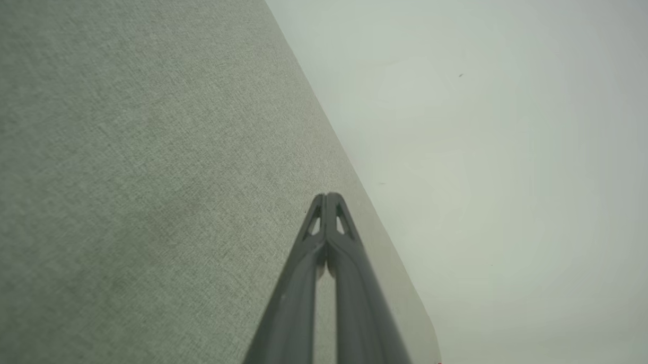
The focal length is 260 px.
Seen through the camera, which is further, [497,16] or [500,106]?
[500,106]

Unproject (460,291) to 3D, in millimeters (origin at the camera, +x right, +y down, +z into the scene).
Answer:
(447, 358, 813)

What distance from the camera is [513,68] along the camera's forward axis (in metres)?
0.52

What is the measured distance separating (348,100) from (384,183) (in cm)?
23.2

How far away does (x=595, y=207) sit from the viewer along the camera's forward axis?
0.58 meters

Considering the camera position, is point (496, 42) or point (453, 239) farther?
point (453, 239)

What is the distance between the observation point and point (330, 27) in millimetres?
541

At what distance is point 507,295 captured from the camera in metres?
0.79

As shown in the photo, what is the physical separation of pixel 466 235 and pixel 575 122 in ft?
1.19

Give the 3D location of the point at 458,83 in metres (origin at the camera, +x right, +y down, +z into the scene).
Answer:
(0.287, -0.211, 0.550)

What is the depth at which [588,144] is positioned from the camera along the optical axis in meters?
0.55

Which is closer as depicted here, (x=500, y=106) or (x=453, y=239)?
(x=500, y=106)

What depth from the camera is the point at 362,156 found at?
2.153 ft

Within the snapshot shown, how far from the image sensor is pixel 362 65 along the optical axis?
0.56 m

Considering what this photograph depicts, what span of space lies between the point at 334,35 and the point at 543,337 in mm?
1097

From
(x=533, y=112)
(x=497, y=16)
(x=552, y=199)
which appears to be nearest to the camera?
(x=497, y=16)

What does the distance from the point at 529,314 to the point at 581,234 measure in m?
0.34

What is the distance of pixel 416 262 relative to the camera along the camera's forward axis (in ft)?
2.58

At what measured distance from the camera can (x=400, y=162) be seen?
0.65 meters

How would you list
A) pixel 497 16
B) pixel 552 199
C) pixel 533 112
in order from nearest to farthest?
pixel 497 16 → pixel 533 112 → pixel 552 199

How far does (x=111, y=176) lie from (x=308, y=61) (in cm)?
52.4

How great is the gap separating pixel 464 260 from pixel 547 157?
356 millimetres

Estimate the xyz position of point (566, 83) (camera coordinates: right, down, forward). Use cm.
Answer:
(49.3, -20.1, 50.7)
